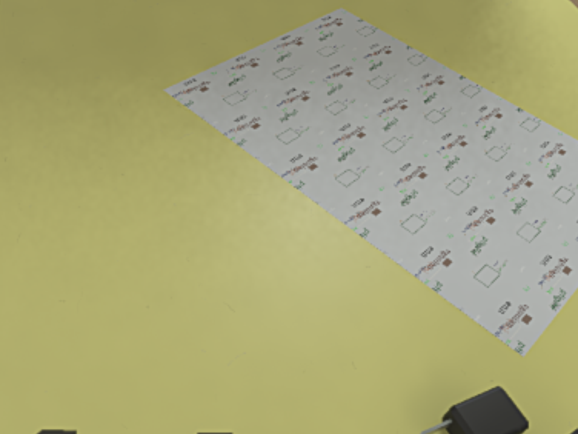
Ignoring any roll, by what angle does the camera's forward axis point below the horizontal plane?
46 deg
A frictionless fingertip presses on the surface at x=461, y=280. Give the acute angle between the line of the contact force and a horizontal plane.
90 deg
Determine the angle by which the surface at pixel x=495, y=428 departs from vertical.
88 deg
